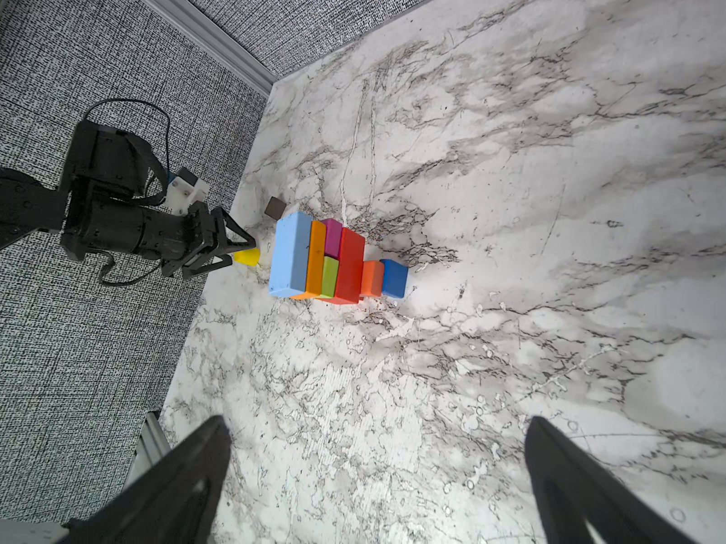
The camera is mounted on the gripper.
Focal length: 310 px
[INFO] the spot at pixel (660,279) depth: 0.18 m
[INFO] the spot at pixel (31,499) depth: 0.57 m
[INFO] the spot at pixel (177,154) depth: 0.65 m
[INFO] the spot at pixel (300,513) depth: 0.32 m
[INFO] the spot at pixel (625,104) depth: 0.21 m
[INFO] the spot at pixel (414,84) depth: 0.37 m
